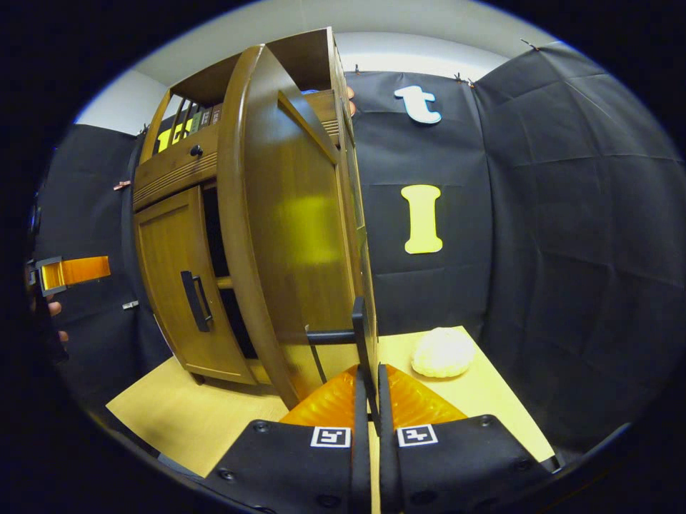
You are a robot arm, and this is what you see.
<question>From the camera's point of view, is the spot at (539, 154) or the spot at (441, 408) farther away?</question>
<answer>The spot at (539, 154)</answer>
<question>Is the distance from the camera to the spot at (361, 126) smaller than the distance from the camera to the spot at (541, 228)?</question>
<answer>Nope</answer>
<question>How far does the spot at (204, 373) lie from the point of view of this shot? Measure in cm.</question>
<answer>45.6 cm</answer>
